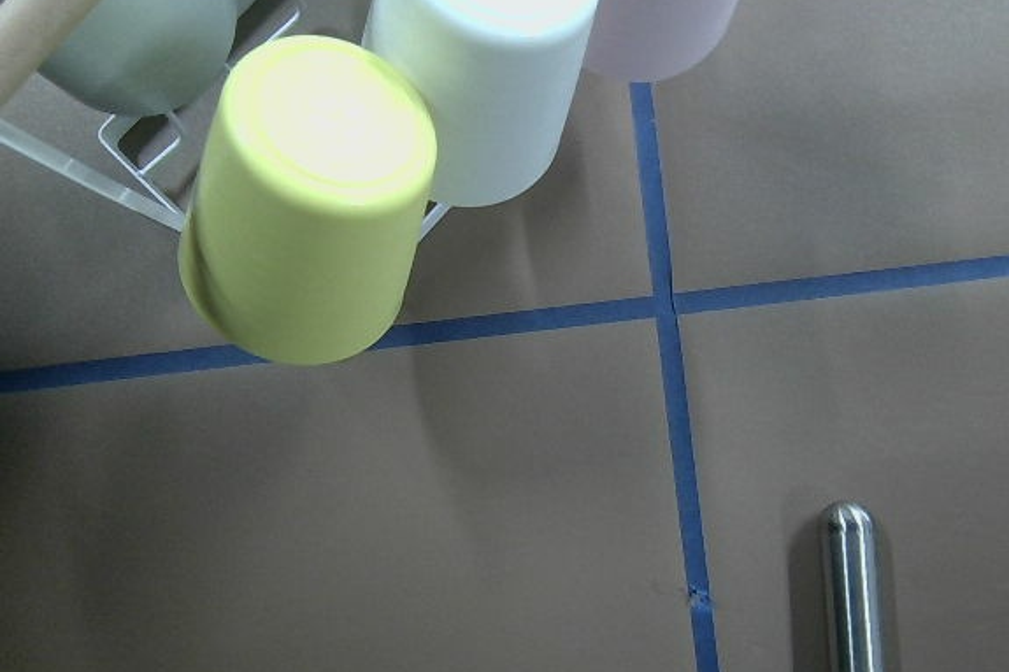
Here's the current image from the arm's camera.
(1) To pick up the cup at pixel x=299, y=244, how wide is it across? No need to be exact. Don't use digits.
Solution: six centimetres
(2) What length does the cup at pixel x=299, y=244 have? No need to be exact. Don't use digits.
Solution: ten centimetres
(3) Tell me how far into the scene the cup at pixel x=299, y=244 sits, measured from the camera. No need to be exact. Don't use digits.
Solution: twenty-two centimetres
